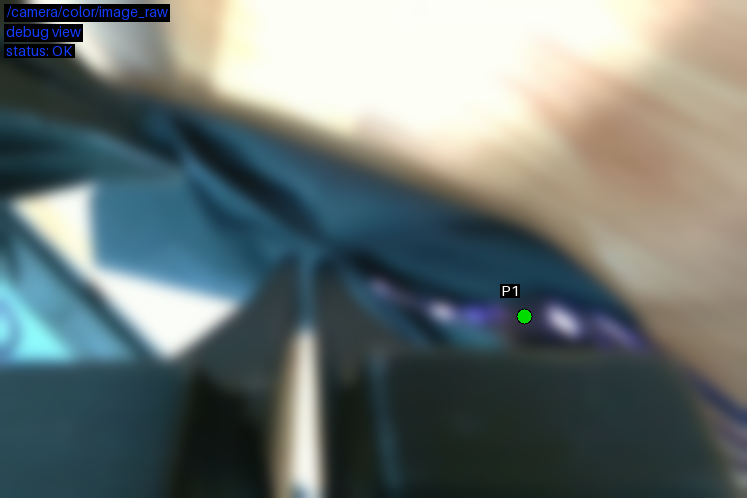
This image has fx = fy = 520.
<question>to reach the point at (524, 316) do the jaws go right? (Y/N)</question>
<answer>Y</answer>
